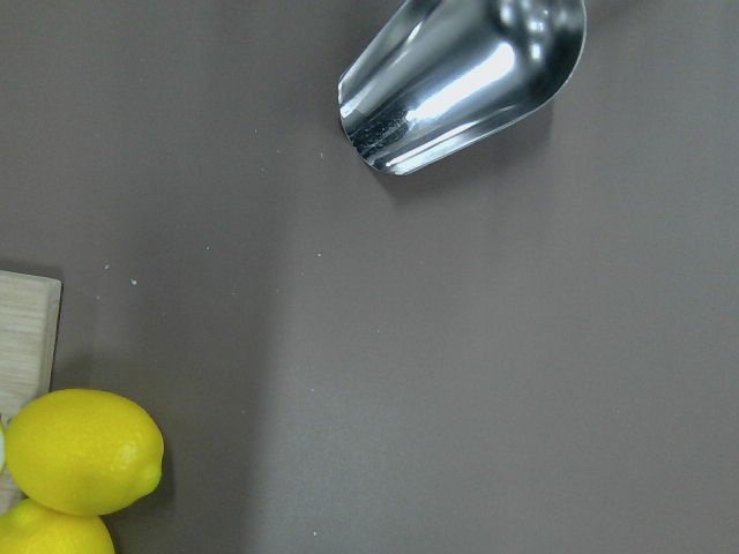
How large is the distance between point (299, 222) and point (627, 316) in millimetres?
221

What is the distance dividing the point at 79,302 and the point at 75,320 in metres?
0.011

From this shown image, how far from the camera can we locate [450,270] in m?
0.343

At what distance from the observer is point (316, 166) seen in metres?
0.339

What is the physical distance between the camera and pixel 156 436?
0.322 meters

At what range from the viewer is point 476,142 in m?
0.320

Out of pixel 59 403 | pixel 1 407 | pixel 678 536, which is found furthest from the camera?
pixel 678 536

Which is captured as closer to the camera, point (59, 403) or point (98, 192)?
point (59, 403)

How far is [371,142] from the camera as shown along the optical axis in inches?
12.95

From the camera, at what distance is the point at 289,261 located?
0.342 metres

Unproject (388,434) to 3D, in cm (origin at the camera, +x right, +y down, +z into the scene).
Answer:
(1.1, 10.4, 34.8)

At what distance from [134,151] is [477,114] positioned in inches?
8.45

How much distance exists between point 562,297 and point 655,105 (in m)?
0.136

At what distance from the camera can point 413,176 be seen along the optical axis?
0.340 metres

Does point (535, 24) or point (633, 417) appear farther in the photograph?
point (633, 417)

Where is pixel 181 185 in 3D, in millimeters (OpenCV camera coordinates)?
(-120, -57, 339)

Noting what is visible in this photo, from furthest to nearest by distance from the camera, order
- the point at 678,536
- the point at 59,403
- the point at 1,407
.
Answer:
the point at 678,536, the point at 1,407, the point at 59,403

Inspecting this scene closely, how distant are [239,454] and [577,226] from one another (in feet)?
0.865

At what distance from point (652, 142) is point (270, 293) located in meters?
0.263

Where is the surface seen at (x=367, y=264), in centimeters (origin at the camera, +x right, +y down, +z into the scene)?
(-0.2, -0.7, 34.2)

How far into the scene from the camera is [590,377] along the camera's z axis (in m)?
0.348

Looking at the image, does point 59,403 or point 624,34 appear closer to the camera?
point 59,403

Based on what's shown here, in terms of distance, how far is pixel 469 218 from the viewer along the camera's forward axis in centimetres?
34.2
